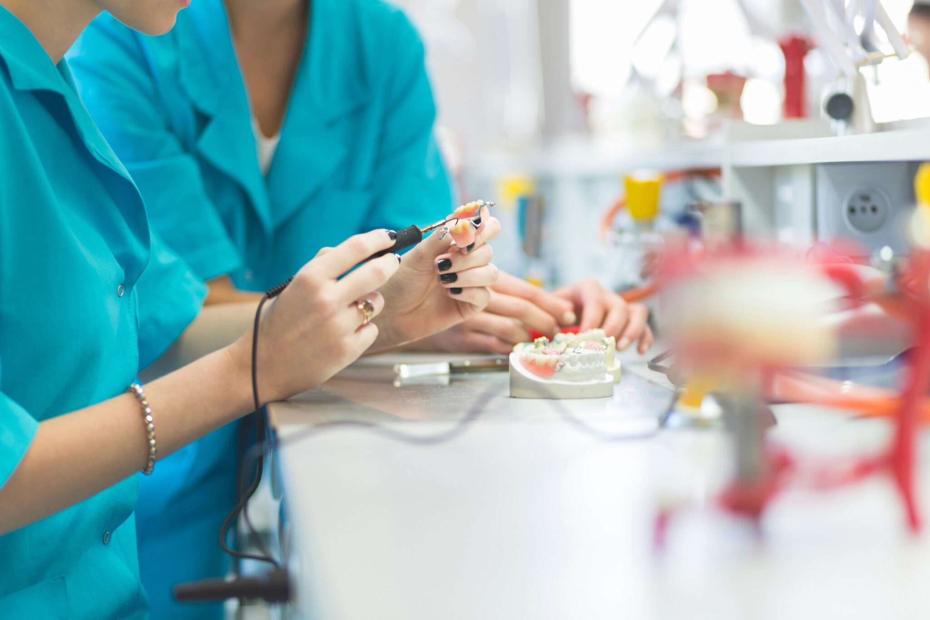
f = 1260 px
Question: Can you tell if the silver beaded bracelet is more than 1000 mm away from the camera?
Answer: no

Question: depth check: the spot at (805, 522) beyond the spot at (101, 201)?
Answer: no

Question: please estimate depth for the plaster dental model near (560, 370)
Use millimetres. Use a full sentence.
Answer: The camera is 835 mm from the plaster dental model near (560, 370).

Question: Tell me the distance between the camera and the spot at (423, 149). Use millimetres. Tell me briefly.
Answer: It's about 1199 mm away.

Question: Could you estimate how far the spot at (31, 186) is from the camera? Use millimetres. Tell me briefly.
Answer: 758 mm from the camera.

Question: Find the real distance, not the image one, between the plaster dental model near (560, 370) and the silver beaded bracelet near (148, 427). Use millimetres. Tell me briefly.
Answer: Estimated: 266 mm.

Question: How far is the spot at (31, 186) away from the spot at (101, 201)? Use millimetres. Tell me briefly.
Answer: Approximately 89 mm.

